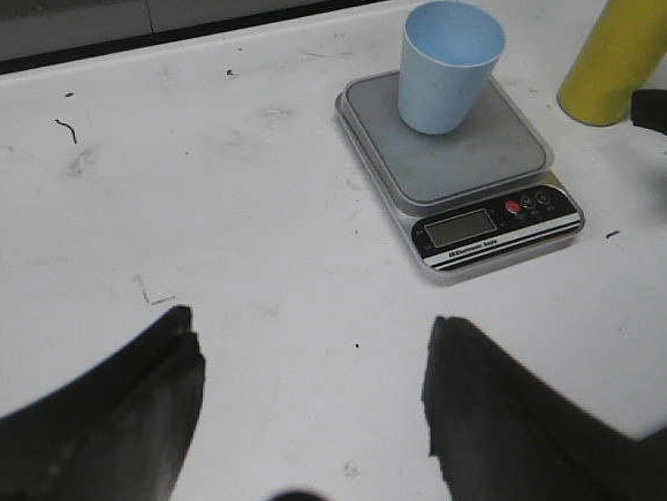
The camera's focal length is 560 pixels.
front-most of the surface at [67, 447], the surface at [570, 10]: the surface at [67, 447]
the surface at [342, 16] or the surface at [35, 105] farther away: the surface at [342, 16]
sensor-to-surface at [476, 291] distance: 435 mm
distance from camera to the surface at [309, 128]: 511 mm
